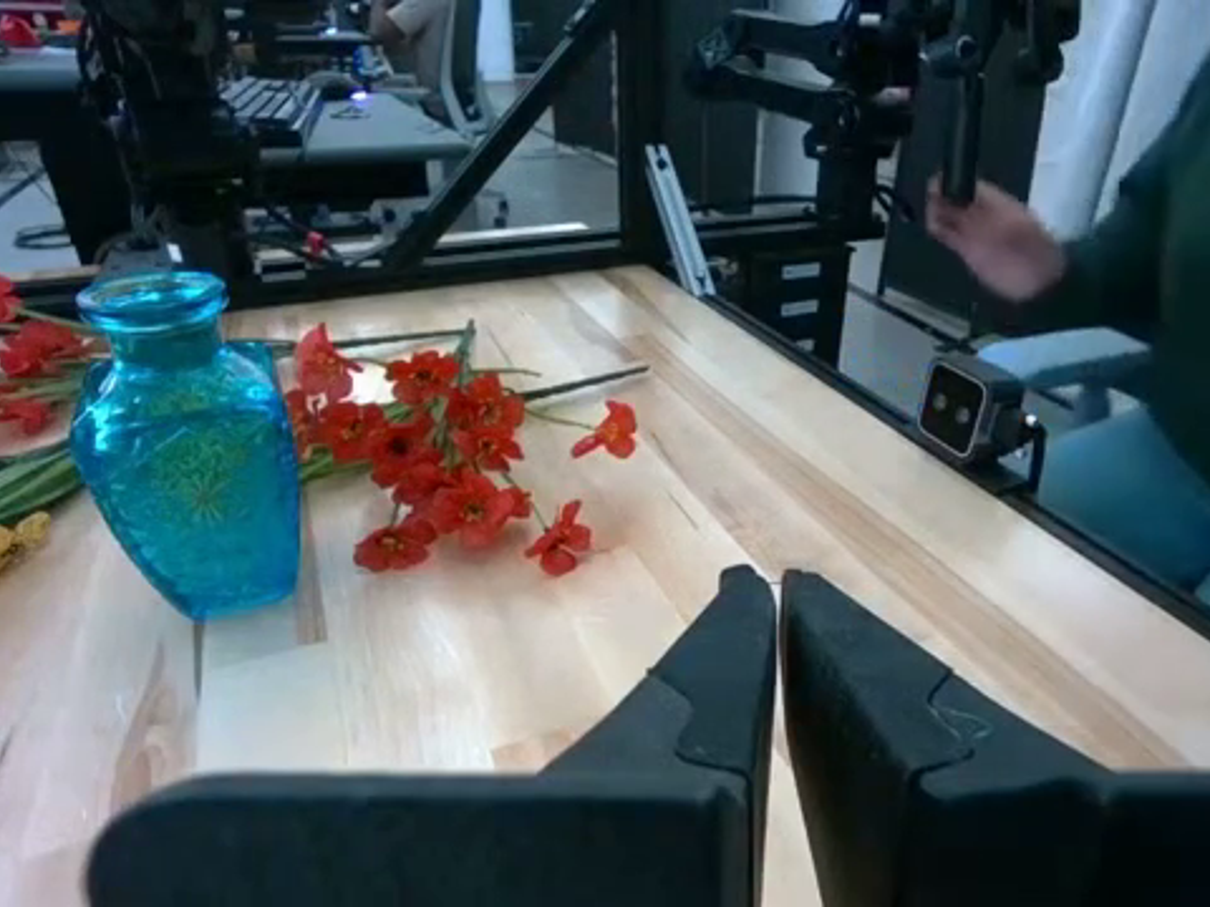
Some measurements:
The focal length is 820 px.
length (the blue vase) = 13.0 cm.
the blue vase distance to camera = 28.4 cm.
